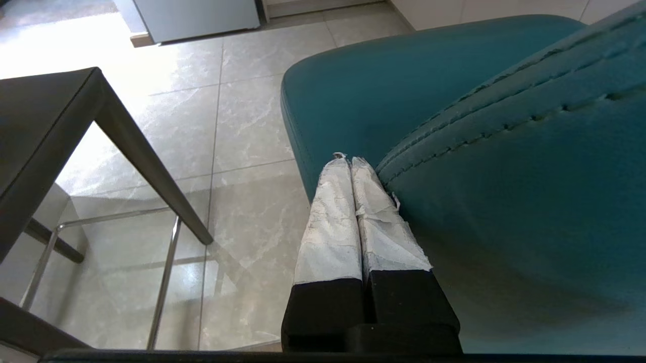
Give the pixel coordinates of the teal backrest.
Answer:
(504, 177)

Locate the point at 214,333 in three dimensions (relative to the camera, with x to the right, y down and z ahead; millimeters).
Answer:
(-269, 359, 808)

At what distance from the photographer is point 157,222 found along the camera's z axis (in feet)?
3.408

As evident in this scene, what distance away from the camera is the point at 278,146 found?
1253mm

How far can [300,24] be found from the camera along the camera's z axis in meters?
1.934

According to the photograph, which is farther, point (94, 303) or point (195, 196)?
point (195, 196)

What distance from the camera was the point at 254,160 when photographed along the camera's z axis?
1.212 m

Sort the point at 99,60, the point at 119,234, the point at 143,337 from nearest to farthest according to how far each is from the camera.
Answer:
the point at 143,337 → the point at 119,234 → the point at 99,60

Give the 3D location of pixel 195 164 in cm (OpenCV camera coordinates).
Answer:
(-47.2, -8.4, 120.7)

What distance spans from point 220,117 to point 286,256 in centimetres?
74.3

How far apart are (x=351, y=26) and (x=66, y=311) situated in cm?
183.5

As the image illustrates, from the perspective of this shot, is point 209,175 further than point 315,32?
No

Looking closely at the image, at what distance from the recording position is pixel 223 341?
0.794 meters

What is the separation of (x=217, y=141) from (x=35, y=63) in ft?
4.369

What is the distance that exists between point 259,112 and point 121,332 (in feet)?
3.056

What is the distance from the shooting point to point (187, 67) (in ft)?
5.494

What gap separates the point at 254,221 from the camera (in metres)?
1.027

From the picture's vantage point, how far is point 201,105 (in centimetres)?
145.3
